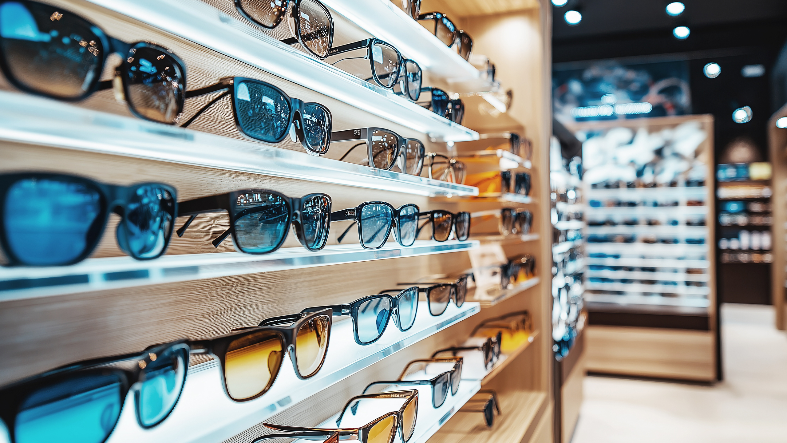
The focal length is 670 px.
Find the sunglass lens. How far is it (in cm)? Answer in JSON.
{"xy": [154, 84], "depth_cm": 38.5}
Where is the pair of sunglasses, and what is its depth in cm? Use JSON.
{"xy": [376, 314], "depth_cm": 62.1}
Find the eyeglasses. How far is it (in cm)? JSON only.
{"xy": [264, 219], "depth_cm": 45.5}
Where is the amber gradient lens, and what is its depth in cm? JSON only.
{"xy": [252, 363], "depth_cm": 44.8}
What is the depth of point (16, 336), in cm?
41.7
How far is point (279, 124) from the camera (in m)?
0.48
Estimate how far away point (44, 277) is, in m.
0.32
